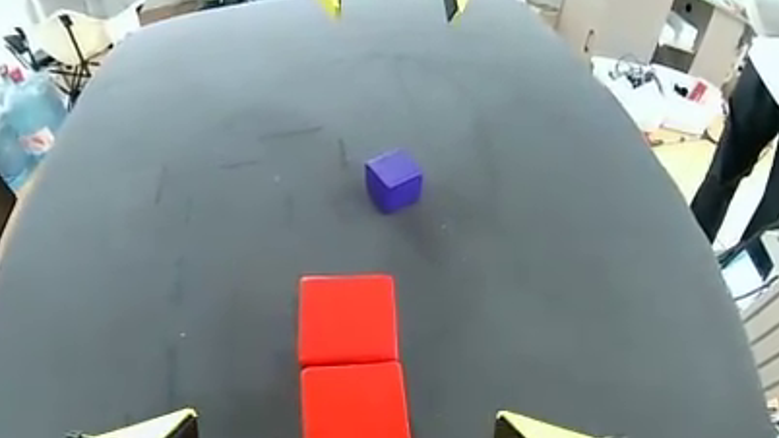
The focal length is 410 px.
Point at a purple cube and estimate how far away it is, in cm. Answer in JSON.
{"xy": [392, 173], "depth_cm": 28.6}
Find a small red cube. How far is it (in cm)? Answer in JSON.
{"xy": [349, 318], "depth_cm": 13.0}
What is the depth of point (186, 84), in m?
0.423
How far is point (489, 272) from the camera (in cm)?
27.6
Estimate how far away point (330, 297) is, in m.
0.134
